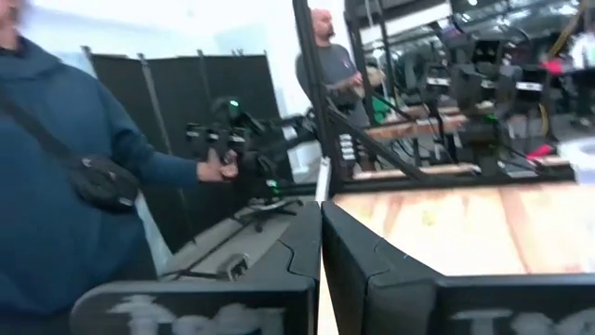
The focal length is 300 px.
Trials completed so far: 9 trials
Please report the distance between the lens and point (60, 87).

It's roughly 691 millimetres from the lens.

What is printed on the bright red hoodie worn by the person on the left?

The hoodie on the left isn't red; it is dark blue.

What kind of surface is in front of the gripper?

A light wooden tabletop

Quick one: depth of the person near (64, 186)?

Approximately 642 millimetres.

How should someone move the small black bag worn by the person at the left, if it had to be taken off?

Lift it by its strap and keep the strap clear of the nearby equipment so it doesn't snag.

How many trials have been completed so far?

So far, 9 trials have been completed.

